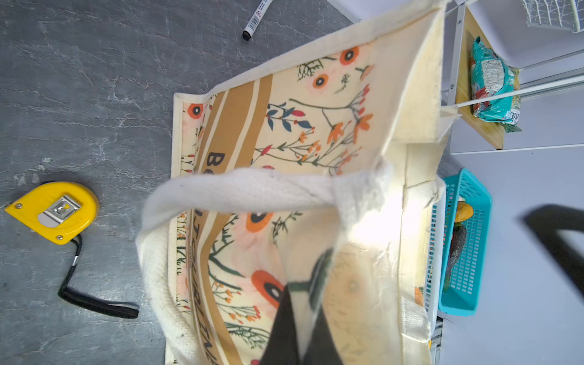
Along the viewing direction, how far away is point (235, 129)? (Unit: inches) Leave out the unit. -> 7.3
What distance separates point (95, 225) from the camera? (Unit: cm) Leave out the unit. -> 25.3
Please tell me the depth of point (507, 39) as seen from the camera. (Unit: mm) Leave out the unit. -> 491
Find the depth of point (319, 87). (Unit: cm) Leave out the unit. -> 13.2
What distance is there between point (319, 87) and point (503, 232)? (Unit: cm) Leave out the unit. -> 83.7
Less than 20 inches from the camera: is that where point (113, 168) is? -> yes
